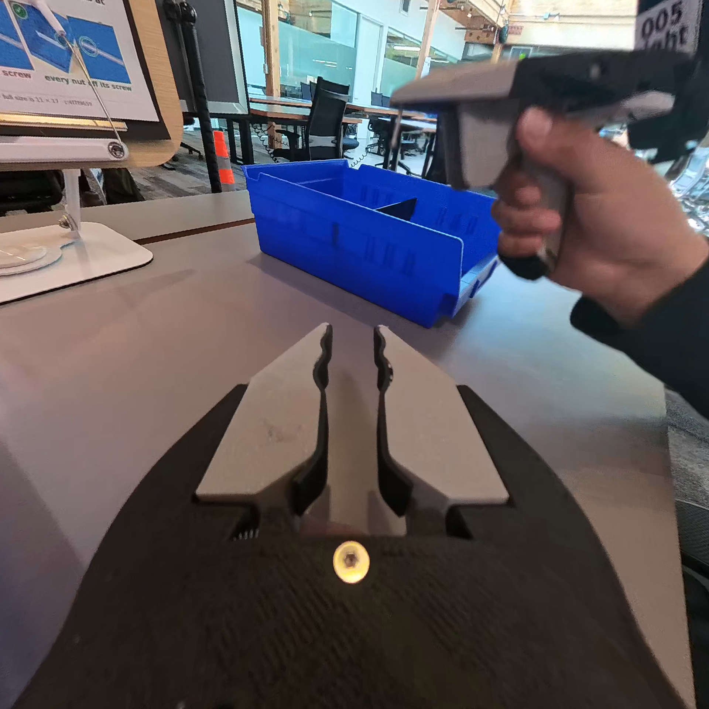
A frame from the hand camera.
Please compute the straight-line distance between the white stand at column 76, row 261 and the grey table at column 173, row 326.
1) 108 mm
2) 68 mm
3) 171 mm
3)
Please compute the straight-line distance between the blue bin at column 364, row 249 and point column 163, row 296.
1) 417 mm
2) 215 mm
2)
Please compute the straight-line distance between point column 650, row 640 and point column 427, row 516.
1) 34 mm
2) 186 mm
3) 60 mm
4) 106 mm
2)
Please compute the straight-line distance between point column 605, row 468 and point column 643, row 653.
1) 449 mm
2) 225 mm
3) 894 mm
4) 1781 mm
2)
